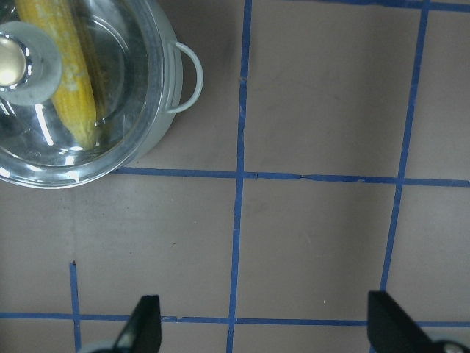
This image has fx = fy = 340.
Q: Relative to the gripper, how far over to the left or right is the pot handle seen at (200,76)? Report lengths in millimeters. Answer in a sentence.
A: The lateral move that lines the hand up with the pot handle seen at (200,76) is 50 millimeters left.
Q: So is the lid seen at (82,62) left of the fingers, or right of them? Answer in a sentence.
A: From the hand's current position, the lid seen at (82,62) is to the left.
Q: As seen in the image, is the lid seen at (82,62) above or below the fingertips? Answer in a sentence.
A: In the image, the lid seen at (82,62) is above the fingertips.
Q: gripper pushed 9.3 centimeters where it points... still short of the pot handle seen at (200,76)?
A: Yes
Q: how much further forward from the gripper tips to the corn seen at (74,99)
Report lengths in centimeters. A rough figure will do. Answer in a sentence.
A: The gripper's remaining advance to be level with the corn seen at (74,99) is 23 centimeters.
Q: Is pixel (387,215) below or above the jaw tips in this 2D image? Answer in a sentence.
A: Pixel (387,215) appears above the jaw tips in the 2D image.
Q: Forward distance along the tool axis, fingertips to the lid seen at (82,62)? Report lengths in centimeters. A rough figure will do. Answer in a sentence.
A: The forward offset of the lid seen at (82,62) from the gripper's fingertips along the gripper's pointing direction is 24 centimeters.
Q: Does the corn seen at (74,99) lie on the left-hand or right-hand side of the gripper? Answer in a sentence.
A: Measured against the claw, the corn seen at (74,99) lies left.
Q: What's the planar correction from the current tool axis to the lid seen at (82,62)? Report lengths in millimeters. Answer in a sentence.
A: It's 186 millimeters left and 165 millimeters up in the gripper's frame.
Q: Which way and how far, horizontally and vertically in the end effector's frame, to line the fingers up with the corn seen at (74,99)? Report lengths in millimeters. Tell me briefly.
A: Shift 192 millimeters left and 123 millimeters up.
